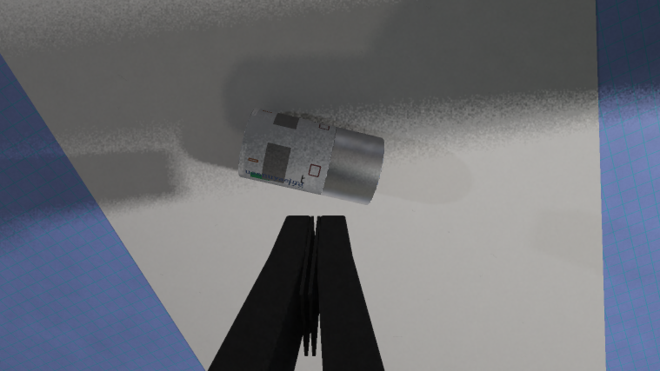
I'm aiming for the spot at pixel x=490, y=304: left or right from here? right
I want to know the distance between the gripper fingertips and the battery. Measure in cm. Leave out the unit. 4.4
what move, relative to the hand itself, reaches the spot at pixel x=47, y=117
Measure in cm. left 14.0, then up 1.9, then forward 7.3
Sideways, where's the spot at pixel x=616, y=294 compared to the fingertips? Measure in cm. right 17.8
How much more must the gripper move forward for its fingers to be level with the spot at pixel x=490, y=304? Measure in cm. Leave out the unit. 7.0
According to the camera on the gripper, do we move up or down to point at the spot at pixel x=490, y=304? down
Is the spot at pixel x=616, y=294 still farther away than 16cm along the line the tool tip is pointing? No
